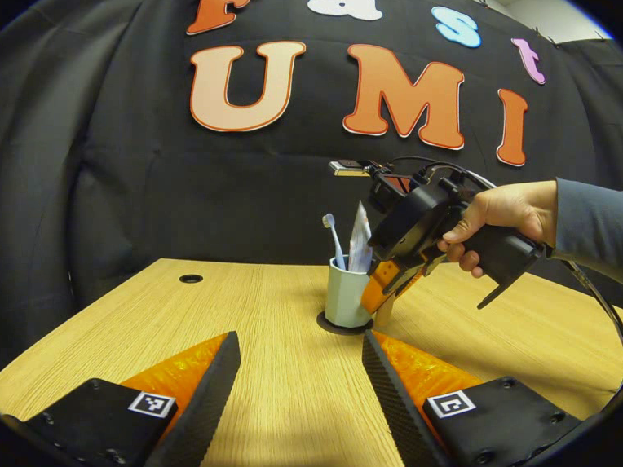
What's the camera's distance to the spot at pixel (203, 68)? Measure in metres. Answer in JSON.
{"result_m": 0.549}

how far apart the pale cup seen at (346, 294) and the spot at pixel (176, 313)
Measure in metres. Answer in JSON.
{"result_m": 0.304}

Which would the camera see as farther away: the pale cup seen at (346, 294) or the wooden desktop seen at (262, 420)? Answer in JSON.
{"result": "pale cup"}

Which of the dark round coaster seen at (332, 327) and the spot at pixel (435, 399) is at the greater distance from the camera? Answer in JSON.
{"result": "dark round coaster seen at (332, 327)"}

